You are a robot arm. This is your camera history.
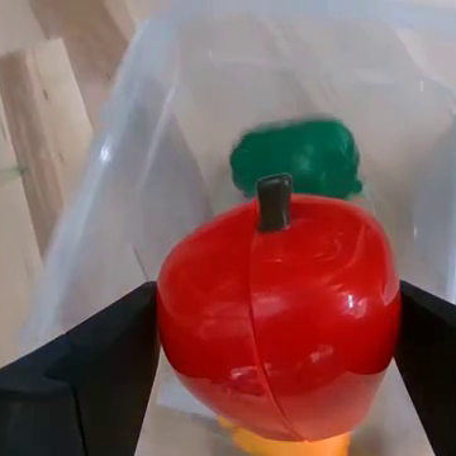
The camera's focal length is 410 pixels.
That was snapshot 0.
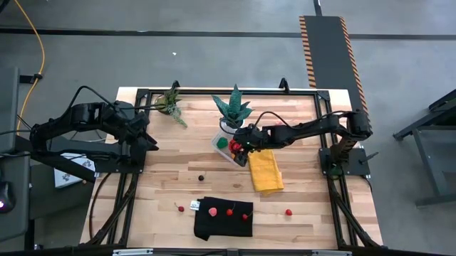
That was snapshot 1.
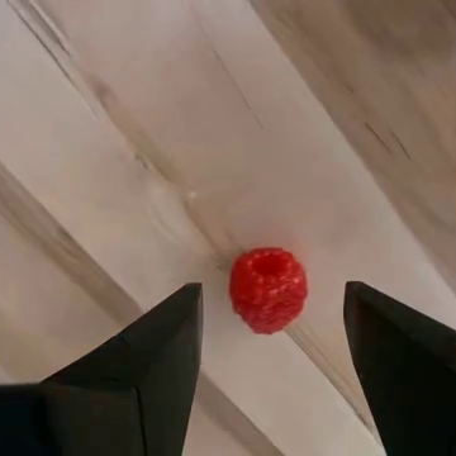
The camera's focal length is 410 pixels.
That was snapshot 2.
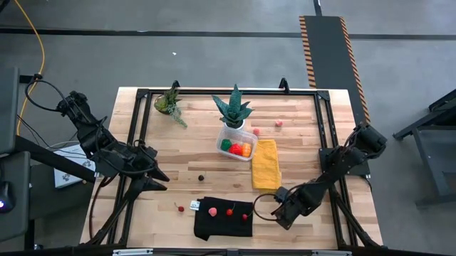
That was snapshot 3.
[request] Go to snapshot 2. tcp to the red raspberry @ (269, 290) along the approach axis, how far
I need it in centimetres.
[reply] 0.8 cm ahead.
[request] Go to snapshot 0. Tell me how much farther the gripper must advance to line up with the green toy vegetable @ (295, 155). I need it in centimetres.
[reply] Around 7.0 cm to go.
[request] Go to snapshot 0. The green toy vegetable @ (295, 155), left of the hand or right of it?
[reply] Confirmed: right.
